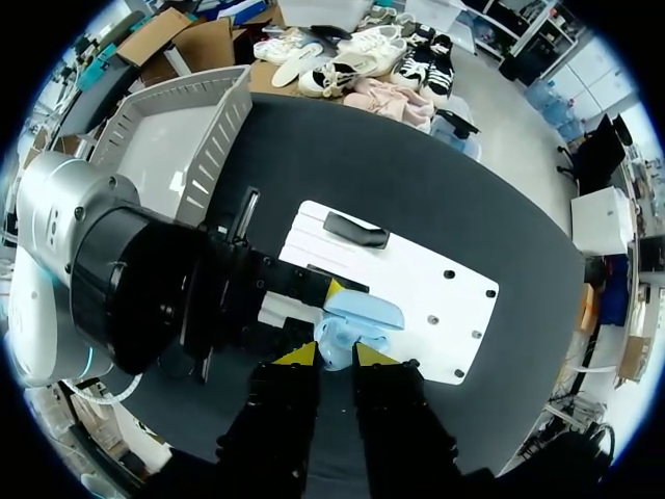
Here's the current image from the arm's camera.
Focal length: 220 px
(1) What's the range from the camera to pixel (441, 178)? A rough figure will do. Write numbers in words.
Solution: Two hundred seventy millimetres.
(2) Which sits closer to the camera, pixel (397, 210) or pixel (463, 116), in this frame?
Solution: Pixel (397, 210).
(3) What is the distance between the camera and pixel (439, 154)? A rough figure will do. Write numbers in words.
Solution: Two hundred seventy-three millimetres.
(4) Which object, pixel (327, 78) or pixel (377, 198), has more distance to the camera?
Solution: Pixel (327, 78).
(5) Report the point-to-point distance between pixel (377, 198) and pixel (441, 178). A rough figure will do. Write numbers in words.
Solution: One hundred four millimetres.
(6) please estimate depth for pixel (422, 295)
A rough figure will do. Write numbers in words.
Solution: Two hundred fifty-one millimetres.
